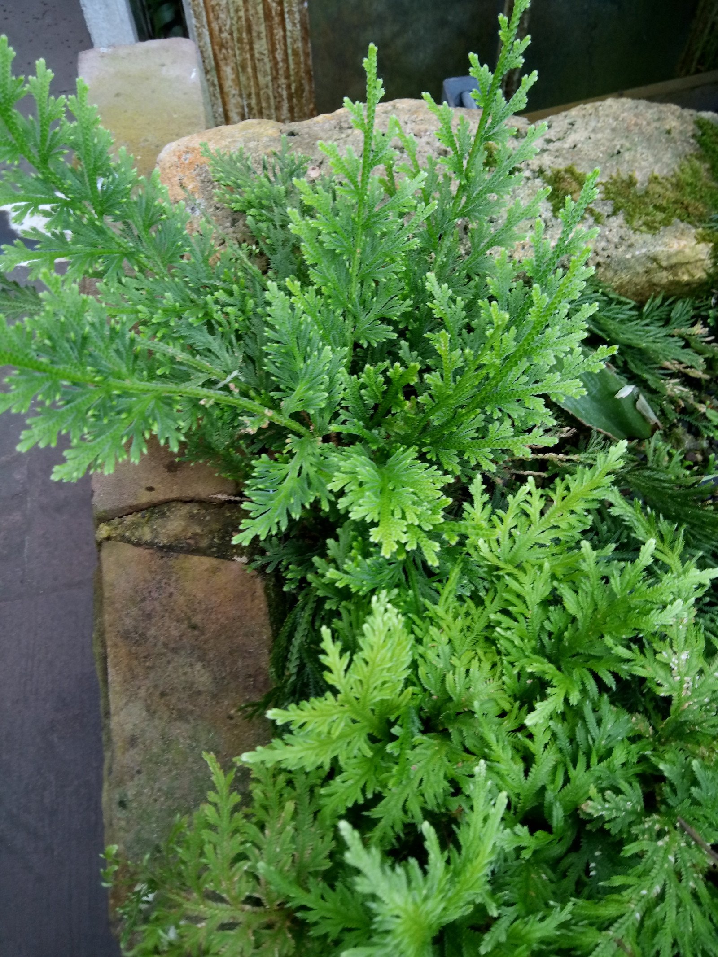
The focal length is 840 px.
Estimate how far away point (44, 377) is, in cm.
36.2
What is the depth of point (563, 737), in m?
0.428
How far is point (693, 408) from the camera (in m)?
0.608
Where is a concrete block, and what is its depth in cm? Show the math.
Location: (173, 682)
Opposite edges: (139, 858), (190, 556)
Size in pixels = √((190 − 139)² + (858 − 556)²) = 306 px
True size ≈ 19.0 cm
Depth = focal length × true size / size in pixels = 840 × 19.0 / 306 = 52.2 cm
